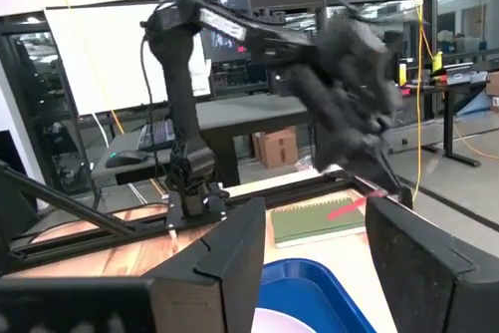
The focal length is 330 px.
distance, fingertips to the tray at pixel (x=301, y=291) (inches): 15.4
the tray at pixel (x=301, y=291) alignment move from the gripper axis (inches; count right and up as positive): 0.2, -11.4
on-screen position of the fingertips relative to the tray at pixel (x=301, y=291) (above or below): above
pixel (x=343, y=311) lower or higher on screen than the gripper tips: lower
